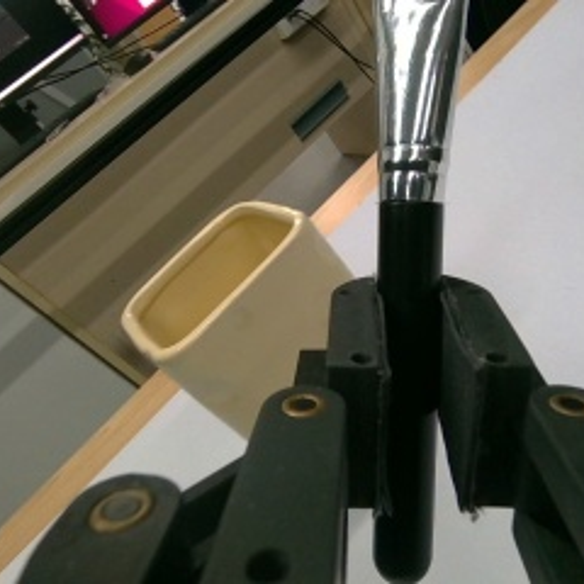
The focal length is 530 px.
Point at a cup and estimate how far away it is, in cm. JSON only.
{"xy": [222, 319], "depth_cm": 18.9}
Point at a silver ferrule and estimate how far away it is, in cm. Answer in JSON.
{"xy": [419, 35], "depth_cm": 8.1}
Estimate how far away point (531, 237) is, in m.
0.299
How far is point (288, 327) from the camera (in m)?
0.206
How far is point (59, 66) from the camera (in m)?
1.513
